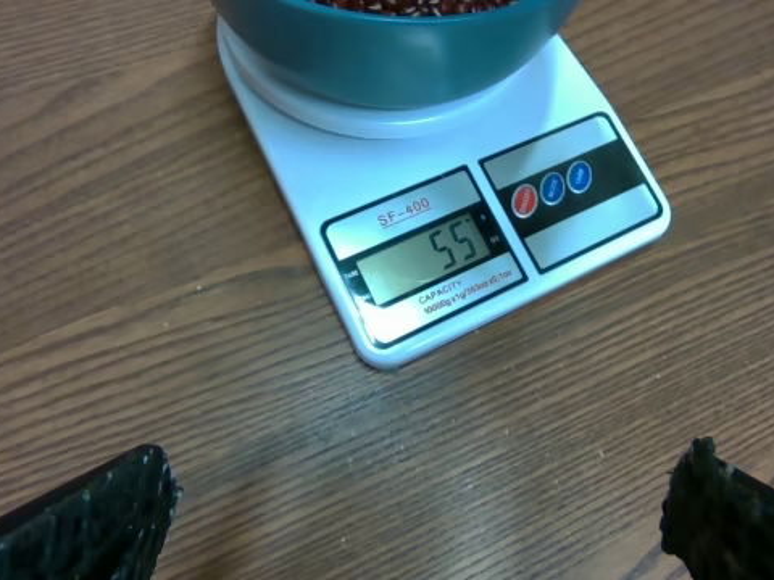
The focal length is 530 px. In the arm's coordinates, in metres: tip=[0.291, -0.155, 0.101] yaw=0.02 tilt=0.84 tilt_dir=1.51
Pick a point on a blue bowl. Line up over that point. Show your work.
Blue bowl: pixel (373, 62)
Going straight down, the gripper lands at: (401, 489)
Offset right in the image ≈ -0.016 m
Offset up in the image ≈ 0.122 m
Image right, in the arm's axes = (cos(yaw), sin(yaw)) = (cos(0.02), sin(0.02)) = (1.000, 0.020)
Image up, in the arm's axes = (-sin(yaw), cos(yaw)) = (-0.020, 1.000)
Move = offset right × image right + offset up × image up = -0.016 × (1.000, 0.020) + 0.122 × (-0.020, 1.000) = (-0.018, 0.122) m
Goal = tip + move = (0.291, -0.155) + (-0.018, 0.122) = (0.273, -0.033) m
Distance to move = √((-0.018)² + 0.122²) = 0.123 m
Already lined up (within 0.02 m)? 0.123 ≥ 0.02, so no
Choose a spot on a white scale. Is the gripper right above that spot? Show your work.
White scale: pixel (466, 200)
Going straight down, the gripper lands at: (401, 489)
Offset right in the image ≈ 0.023 m
Offset up in the image ≈ 0.112 m
Image right, in the arm's axes = (cos(yaw), sin(yaw)) = (cos(0.02), sin(0.02)) = (1.000, 0.020)
Image up, in the arm's axes = (-sin(yaw), cos(yaw)) = (-0.020, 1.000)
Move = offset right × image right + offset up × image up = 0.023 × (1.000, 0.020) + 0.112 × (-0.020, 1.000) = (0.021, 0.112) m
Goal = tip + move = (0.291, -0.155) + (0.021, 0.112) = (0.312, -0.043) m
Distance to move = √(0.021² + 0.112²) = 0.114 m
Lined up (within 0.02 m)? 0.114 ≥ 0.02, so no
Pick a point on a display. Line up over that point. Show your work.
Display: pixel (405, 266)
Going straight down, the gripper lands at: (401, 489)
Offset right in the image ≈ -0.001 m
Offset up in the image ≈ 0.082 m
Image right, in the arm's axes = (cos(yaw), sin(yaw)) = (cos(0.02), sin(0.02)) = (1.000, 0.020)
Image up, in the arm's axes = (-sin(yaw), cos(yaw)) = (-0.020, 1.000)
Move = offset right × image right + offset up × image up = -0.001 × (1.000, 0.020) + 0.082 × (-0.020, 1.000) = (-0.003, 0.082) m
Goal = tip + move = (0.291, -0.155) + (-0.003, 0.082) = (0.288, -0.073) m
Distance to move = √((-0.003)² + 0.082²) = 0.082 m
Already lined up (within 0.02 m)? 0.082 ≥ 0.02, so no
